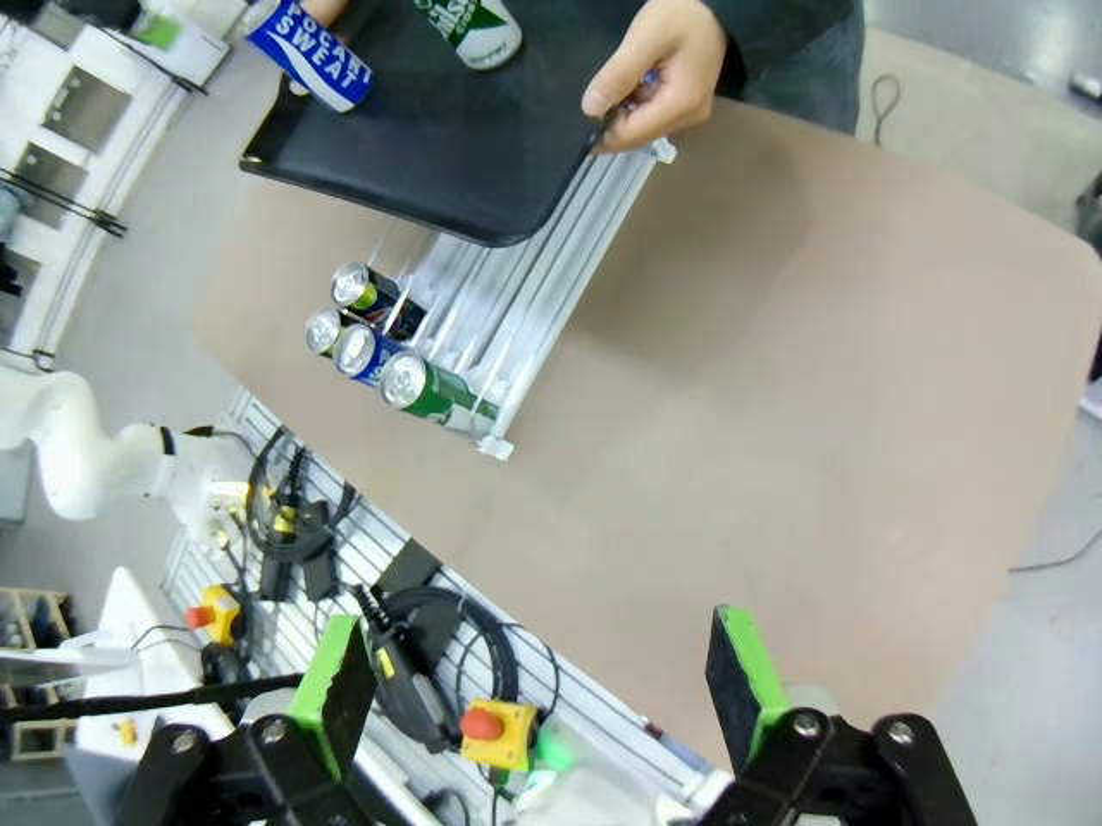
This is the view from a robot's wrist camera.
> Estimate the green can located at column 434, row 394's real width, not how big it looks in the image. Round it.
approximately 5 centimeters
